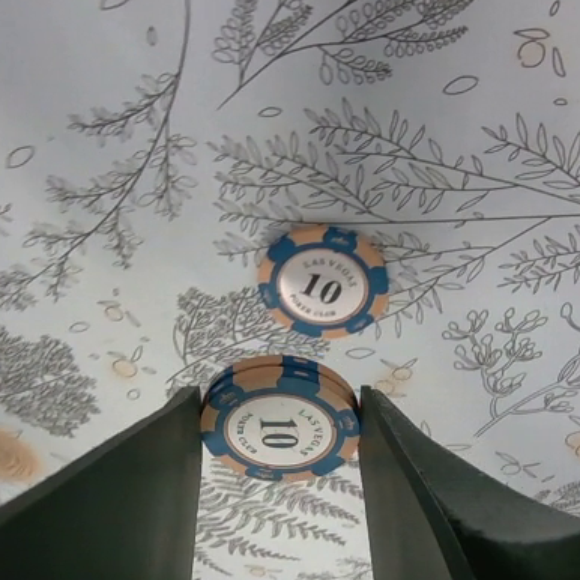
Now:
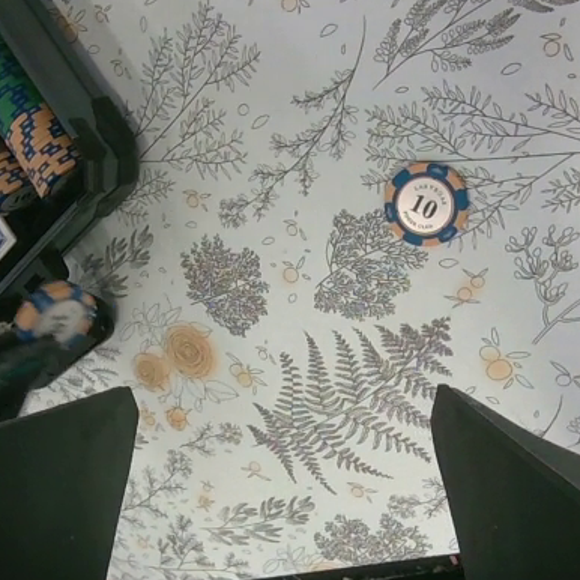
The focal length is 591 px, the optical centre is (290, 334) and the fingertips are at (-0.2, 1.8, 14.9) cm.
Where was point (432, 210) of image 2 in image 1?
[334, 293]
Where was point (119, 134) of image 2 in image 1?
out of view
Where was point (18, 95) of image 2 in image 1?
out of view
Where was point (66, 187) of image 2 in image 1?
out of view
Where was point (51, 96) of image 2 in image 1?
out of view
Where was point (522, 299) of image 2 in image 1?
[463, 392]
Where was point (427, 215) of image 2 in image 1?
[327, 300]
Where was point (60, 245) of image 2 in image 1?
out of view
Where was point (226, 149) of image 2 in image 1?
out of view
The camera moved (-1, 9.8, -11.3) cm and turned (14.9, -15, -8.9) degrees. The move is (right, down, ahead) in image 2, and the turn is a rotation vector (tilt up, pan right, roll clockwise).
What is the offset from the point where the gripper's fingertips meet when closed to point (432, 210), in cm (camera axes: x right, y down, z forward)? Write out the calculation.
Same point in image 1: (334, 293)
Lens distortion: small
Without the rotation = (334, 293) rotated by (-14.9, 15, 8.9) degrees = (493, 471)
Disparity in y = 471 - 210 = 261 px
Pixels from centre = 471 - 334 = 137 px
Depth = (focal length · move down - pixels from centre · move ahead) / disparity = (591 · 9.8 - 137 · (-11.3)) / 261 = (5791.8 - (-1548.1)) / 261 = 7339.9 / 261 = 28.1 cm
Right of the camera = (x - centre x) · depth / focal length = (432 - 290) · 28.1 / 591 = 6.8 cm
Down from the camera = (y - centre y) · depth / focal length = (210 - 334) · 28.1 / 591 = -5.9 cm
From the fingertips = (right, down, depth) - fingertips = (6.8, -5.9, 28.1) - (-0.2, 1.8, 14.9) = (7.0, -7.7, 13.2) cm
Between the fingers? no
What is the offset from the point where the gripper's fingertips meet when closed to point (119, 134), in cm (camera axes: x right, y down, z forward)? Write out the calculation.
Same point in image 1: out of view, so can't triangulate
Depth ≈ 32.0 cm
Right of the camera = (x - centre x) · depth / focal length = (119 - 290) · 32.0 / 591 = -9.3 cm
Down from the camera = (y - centre y) · depth / focal length = (134 - 334) · 32.0 / 591 = -10.8 cm
From the fingertips = (right, down, depth) - fingertips = (-9.3, -10.8, 32.0) - (-0.2, 1.8, 14.9) = (-9.1, -12.6, 17.1) cm
Between the fingers? no
